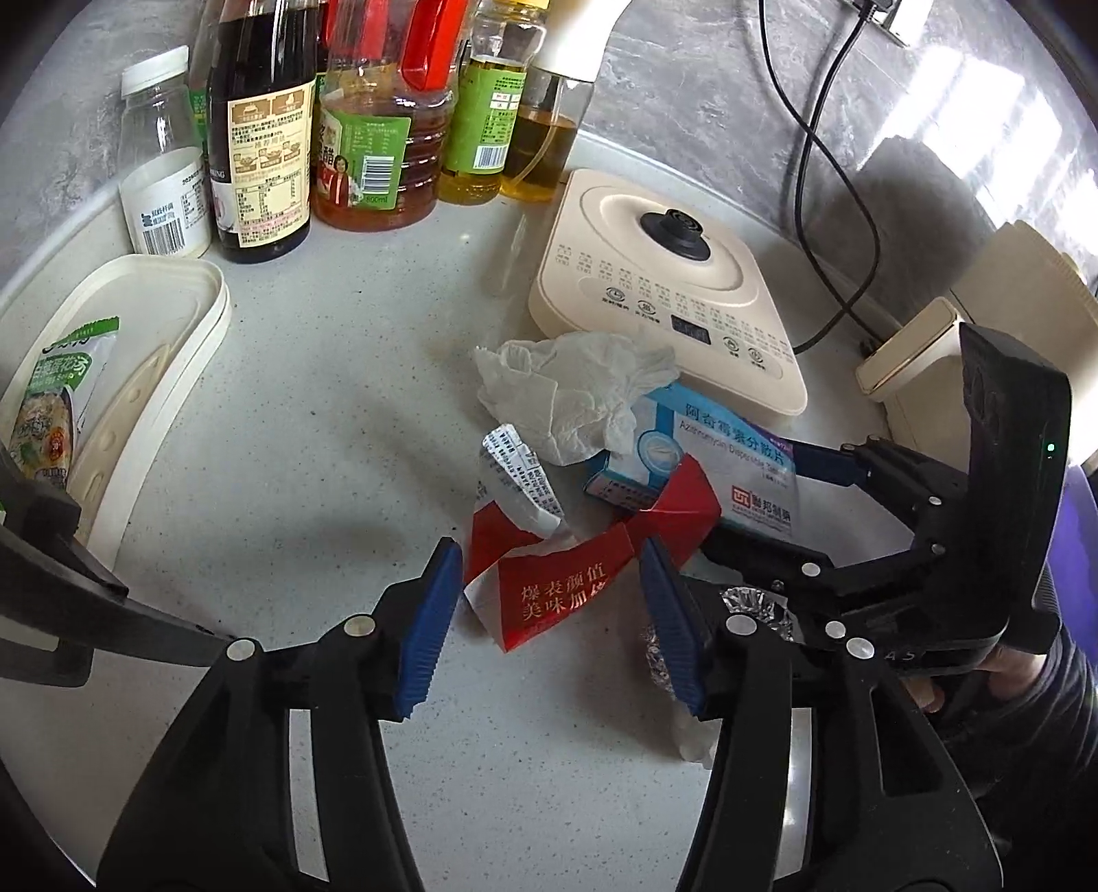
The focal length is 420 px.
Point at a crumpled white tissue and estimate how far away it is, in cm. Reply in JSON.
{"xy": [577, 392], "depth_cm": 15.2}
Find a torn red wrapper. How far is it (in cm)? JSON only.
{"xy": [563, 591], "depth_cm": 12.5}
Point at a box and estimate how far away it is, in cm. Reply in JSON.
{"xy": [742, 467], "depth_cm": 16.9}
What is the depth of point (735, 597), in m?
0.124
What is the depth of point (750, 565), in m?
0.134
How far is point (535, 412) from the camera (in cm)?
15.4
